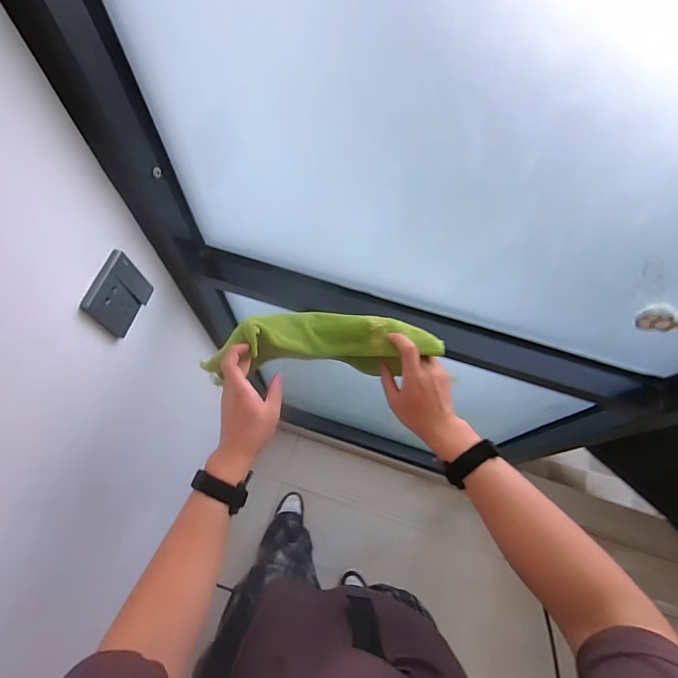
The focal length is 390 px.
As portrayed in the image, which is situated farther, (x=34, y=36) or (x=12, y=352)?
(x=12, y=352)

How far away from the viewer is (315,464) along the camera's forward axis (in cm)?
138.8

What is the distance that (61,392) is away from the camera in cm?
49.5

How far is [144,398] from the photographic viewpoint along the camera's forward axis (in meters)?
0.625

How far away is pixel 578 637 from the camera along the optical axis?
1.132ft

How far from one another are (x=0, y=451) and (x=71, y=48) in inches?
16.33

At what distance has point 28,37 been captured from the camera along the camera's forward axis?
301 mm

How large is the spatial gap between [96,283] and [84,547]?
375 millimetres

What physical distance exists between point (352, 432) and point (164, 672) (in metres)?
1.100

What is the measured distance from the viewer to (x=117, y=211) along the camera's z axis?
536mm

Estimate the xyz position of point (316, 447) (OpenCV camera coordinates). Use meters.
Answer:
(-0.087, 0.396, 1.396)

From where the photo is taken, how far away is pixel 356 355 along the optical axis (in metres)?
0.520

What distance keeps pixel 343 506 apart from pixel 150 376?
0.958 metres

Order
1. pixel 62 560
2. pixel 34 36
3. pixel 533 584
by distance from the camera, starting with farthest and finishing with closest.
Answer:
pixel 62 560
pixel 533 584
pixel 34 36

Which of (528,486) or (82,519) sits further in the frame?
(82,519)

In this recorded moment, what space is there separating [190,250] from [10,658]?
54.8cm

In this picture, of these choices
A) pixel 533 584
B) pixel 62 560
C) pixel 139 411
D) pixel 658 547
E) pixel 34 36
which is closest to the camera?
pixel 34 36

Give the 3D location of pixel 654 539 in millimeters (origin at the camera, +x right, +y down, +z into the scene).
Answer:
(1221, 781, 1550)

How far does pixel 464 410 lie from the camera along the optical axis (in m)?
1.032

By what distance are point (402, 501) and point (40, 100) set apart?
4.381 feet

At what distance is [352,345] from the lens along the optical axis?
0.522m

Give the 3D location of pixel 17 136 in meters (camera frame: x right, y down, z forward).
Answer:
(-0.338, -0.212, 0.395)

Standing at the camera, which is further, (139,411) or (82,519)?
(139,411)
